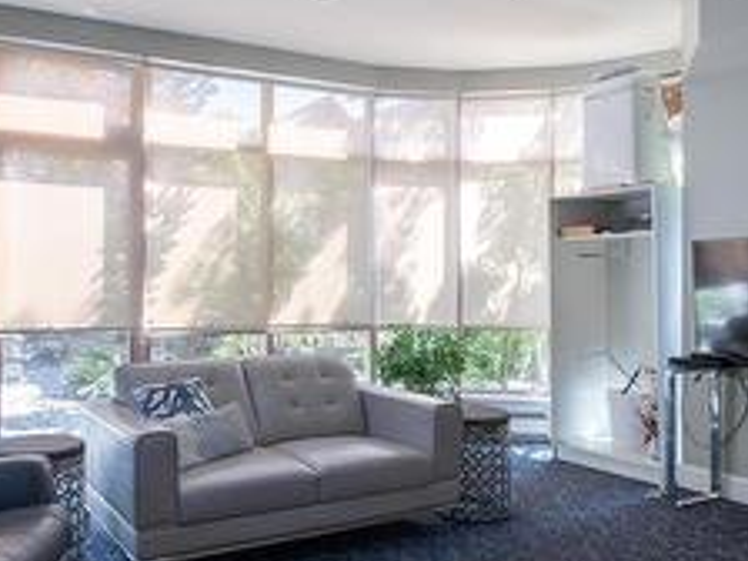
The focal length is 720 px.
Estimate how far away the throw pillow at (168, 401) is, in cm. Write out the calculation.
Edges: (134, 404), (209, 393)
Real size: about 36.6 cm
Size in pixels = sqrt((209 - 134)^2 + (404 - 393)^2) = 76 px
Distance = focal length * real size / size in pixels = 720 * 36.6 / 76 = 346.7 cm
